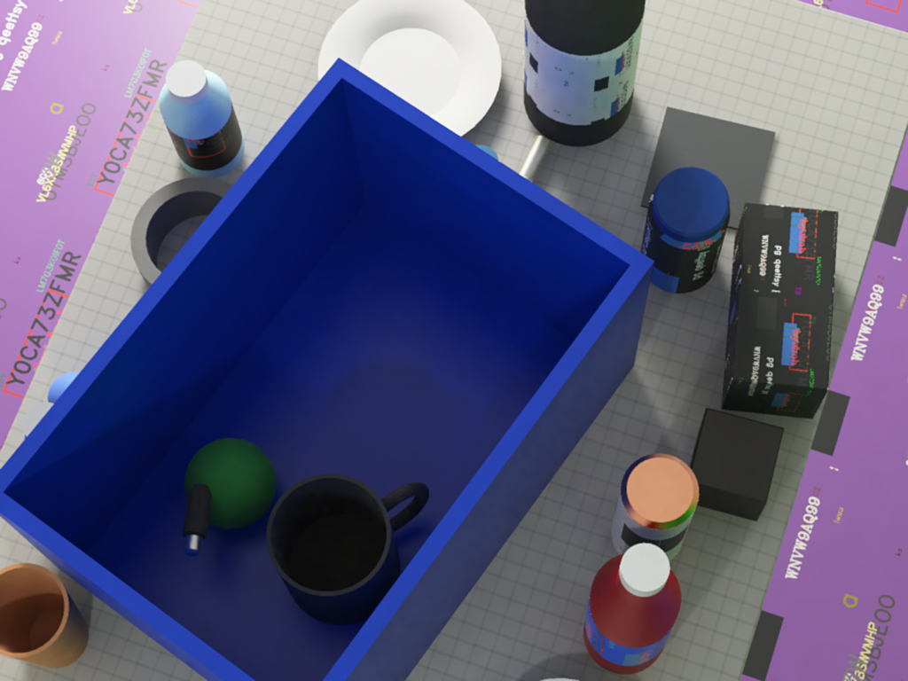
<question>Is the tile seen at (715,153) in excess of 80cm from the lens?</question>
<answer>yep</answer>
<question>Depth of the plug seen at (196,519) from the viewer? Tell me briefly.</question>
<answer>It's about 131cm away.</answer>
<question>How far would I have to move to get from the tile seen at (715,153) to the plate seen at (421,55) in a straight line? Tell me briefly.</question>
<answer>About 25cm apart.</answer>
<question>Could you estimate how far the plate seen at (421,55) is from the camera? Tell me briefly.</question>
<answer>151cm.</answer>
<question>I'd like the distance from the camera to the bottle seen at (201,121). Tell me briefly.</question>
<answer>Estimated at 140cm.</answer>
